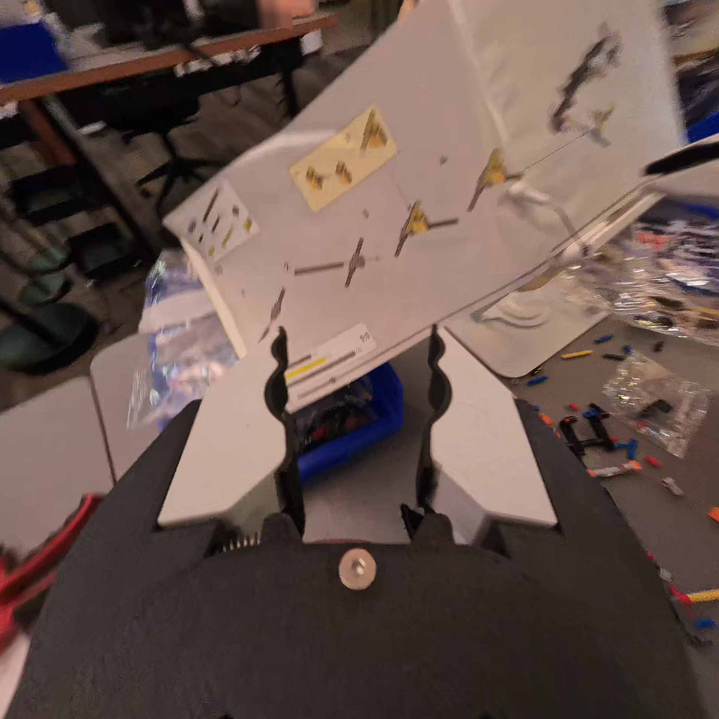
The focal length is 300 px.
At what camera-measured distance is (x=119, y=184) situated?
213.2 centimetres

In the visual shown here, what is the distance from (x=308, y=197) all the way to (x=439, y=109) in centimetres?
10.8

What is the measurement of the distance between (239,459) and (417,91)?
0.25 meters

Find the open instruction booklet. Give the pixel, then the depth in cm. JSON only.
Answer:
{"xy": [350, 217], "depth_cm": 23.6}

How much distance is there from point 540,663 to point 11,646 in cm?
48.1

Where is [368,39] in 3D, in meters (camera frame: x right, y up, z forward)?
(0.113, 4.108, 3.872)

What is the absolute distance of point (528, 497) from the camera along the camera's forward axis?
64 mm

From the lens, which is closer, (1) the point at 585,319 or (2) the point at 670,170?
(2) the point at 670,170

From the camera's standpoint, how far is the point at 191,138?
2.57 meters

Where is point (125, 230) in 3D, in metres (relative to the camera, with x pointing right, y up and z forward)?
(-1.407, 0.777, 1.812)

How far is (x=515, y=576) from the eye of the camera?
4.8 centimetres

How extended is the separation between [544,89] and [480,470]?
322mm

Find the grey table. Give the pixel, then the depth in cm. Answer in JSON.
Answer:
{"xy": [644, 513], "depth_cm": 29.7}

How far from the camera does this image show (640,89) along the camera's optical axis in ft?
0.95

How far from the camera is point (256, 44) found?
44.00 inches

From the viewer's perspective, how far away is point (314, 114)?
21.6 centimetres

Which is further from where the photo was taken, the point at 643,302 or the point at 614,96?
the point at 643,302

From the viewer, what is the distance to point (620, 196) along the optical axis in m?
0.28
